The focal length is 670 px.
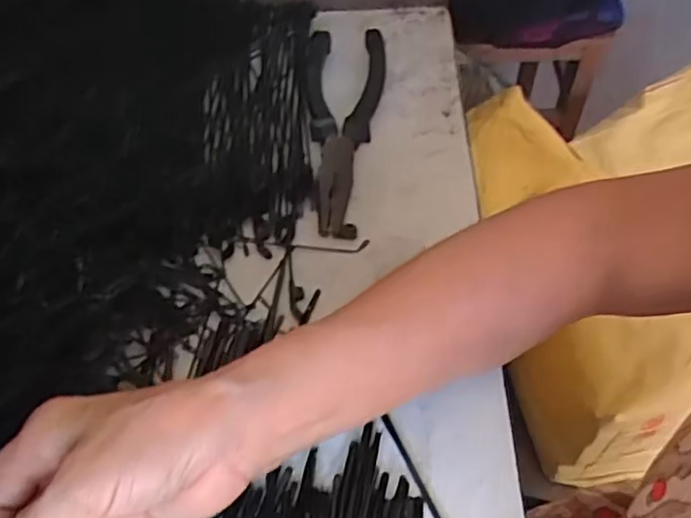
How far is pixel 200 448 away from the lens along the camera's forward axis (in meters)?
0.247

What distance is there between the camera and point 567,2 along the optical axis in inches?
39.66

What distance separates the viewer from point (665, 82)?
95.9cm

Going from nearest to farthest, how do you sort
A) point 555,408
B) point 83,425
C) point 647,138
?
1. point 83,425
2. point 555,408
3. point 647,138

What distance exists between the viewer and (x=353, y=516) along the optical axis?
1.036ft

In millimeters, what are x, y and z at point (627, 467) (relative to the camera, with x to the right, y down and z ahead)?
(430, 319, 991)

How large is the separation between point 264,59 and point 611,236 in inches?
11.98

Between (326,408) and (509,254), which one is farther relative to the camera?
(509,254)

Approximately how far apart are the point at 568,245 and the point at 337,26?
1.004ft

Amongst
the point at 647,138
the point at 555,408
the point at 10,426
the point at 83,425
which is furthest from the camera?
the point at 647,138

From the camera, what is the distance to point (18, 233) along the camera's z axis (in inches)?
14.05

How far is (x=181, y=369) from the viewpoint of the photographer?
366 mm

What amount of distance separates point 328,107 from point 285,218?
90 mm

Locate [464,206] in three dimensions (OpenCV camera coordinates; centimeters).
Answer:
(7.4, -3.2, 41.3)

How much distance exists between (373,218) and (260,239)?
0.072 meters

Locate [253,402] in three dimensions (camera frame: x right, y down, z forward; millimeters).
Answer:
(-35, 56, 257)

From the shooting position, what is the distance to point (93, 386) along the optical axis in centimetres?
34.1

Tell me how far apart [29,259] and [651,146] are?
86.4 cm

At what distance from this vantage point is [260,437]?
26.0 cm

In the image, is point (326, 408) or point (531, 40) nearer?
point (326, 408)

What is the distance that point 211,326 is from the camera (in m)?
0.380

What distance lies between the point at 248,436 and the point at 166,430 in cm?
3.2

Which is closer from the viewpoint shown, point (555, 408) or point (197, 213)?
point (197, 213)
